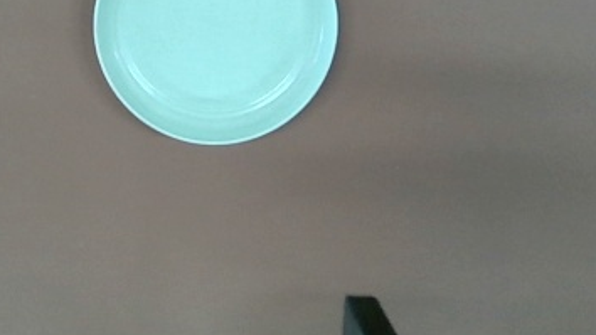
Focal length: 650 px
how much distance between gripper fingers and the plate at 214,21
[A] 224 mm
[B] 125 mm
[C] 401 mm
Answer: C
